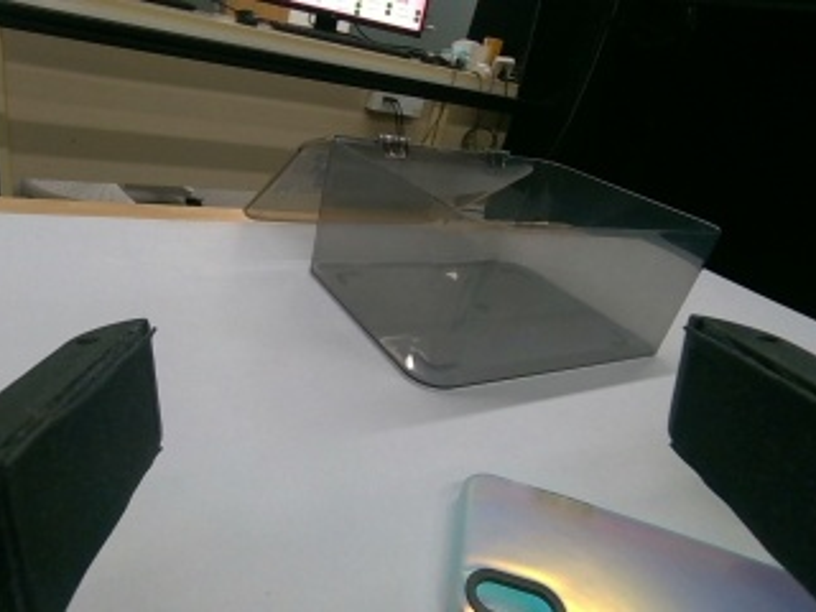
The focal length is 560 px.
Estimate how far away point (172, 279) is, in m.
0.36
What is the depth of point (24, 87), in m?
1.22
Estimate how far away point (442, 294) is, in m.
0.28
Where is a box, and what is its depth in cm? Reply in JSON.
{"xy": [506, 269], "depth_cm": 27.9}
